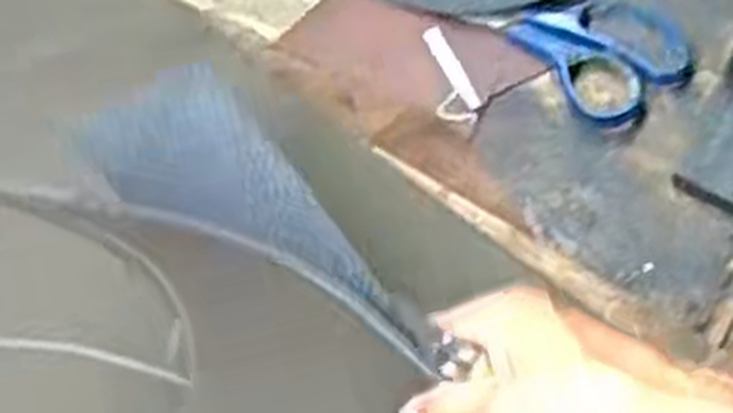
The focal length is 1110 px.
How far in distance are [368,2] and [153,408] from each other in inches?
9.57

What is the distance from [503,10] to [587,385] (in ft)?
0.896

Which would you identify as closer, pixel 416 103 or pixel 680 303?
pixel 680 303

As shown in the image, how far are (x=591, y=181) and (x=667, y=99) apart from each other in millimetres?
61

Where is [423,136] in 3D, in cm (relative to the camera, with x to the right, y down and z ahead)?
(3.0, -3.6, 57.4)

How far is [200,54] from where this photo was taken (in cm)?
55.4

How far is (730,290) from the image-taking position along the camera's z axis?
53.0 centimetres

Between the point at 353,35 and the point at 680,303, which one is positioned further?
the point at 353,35

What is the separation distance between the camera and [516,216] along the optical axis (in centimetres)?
55.1

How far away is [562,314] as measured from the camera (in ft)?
1.341

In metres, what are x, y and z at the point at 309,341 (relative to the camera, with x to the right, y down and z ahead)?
(-0.027, 0.066, 0.552)

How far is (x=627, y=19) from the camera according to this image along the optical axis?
0.583 metres

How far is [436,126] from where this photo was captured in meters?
0.577

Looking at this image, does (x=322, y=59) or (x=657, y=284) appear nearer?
(x=657, y=284)

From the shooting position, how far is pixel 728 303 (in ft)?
1.731

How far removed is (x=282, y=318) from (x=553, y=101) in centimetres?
17.8

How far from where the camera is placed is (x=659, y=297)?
53.2 cm

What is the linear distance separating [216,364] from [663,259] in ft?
0.732

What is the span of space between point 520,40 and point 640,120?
0.077 metres

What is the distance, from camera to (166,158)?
465mm

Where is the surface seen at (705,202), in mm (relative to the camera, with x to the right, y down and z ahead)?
(168, -2, 541)
